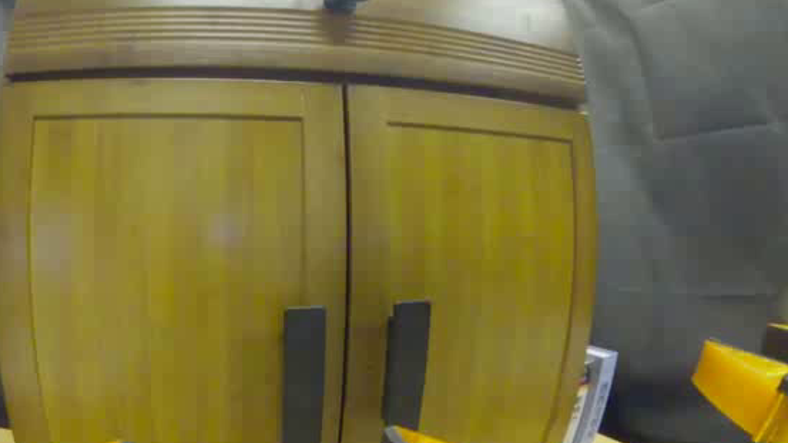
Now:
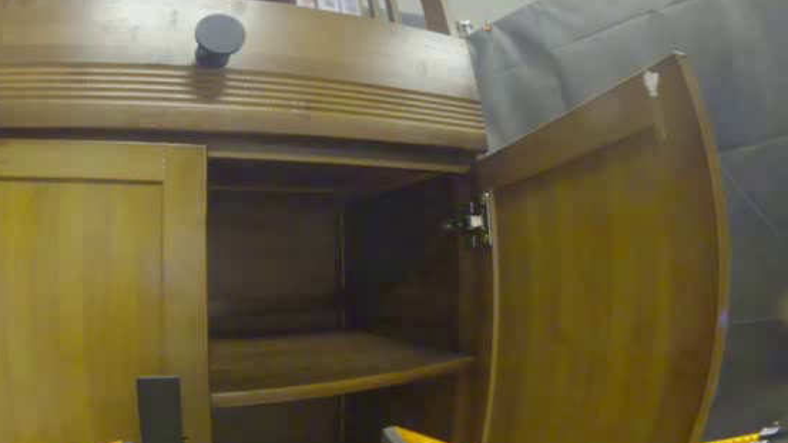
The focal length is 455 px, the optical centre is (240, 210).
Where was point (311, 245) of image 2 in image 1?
hidden
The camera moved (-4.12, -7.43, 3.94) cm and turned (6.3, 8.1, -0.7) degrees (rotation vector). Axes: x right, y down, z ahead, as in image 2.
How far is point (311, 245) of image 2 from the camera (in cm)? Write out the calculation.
Same point in image 1: hidden, so can't triangulate
Depth ≈ 77.8 cm
